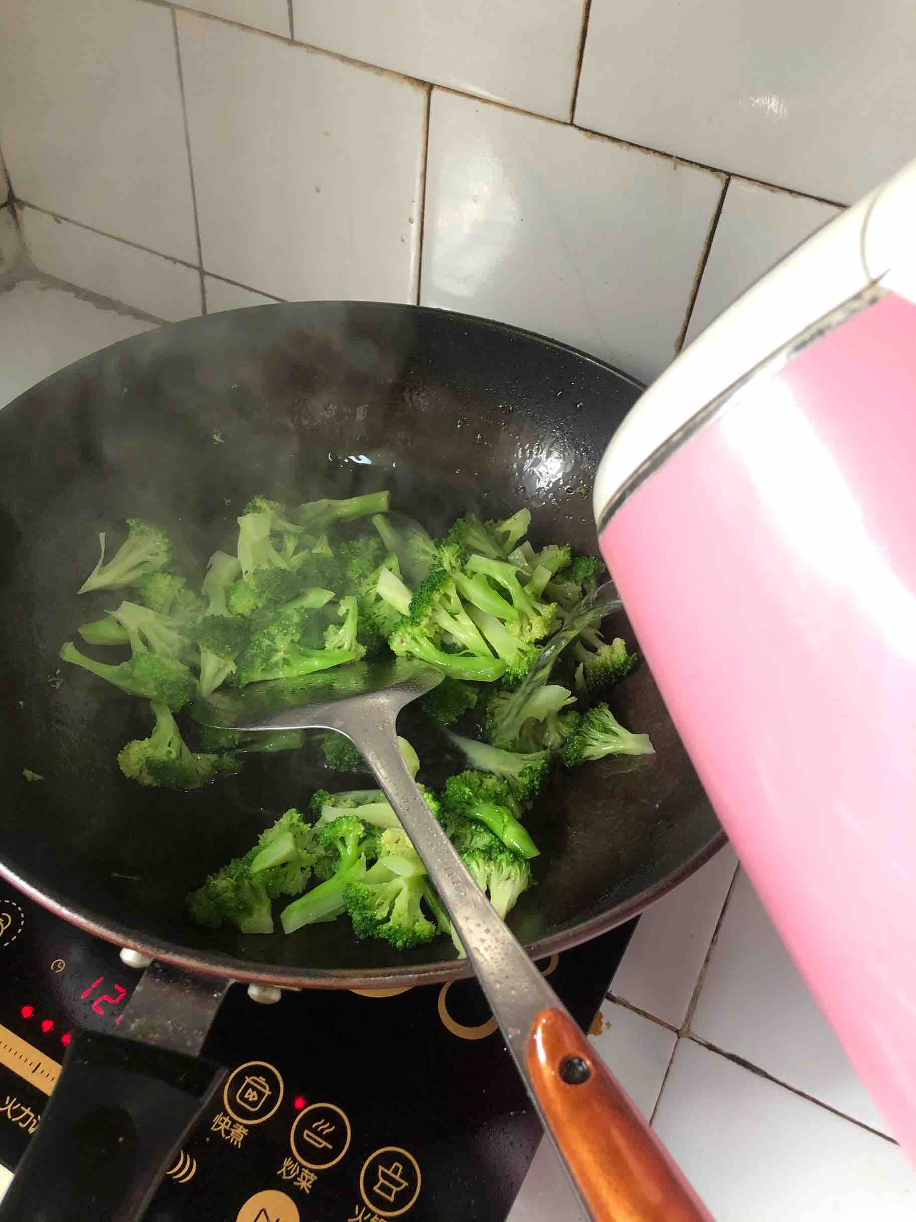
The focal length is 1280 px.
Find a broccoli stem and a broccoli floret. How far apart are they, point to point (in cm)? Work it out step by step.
Broccoli stem: pixel (321, 900), depth ≈ 50.0 cm
Broccoli floret: pixel (141, 676), depth ≈ 55.2 cm
Gap in the image plane ≈ 11.9 cm
Depth gap = 55.2 − 50.0 = 5.2 cm
Total distance = √(gap in the image plane² + depth gap²) = √(11.9² + 5.2²) = 13.0 cm
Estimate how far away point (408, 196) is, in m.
0.603
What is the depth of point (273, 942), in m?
0.491
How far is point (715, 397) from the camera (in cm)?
32.2
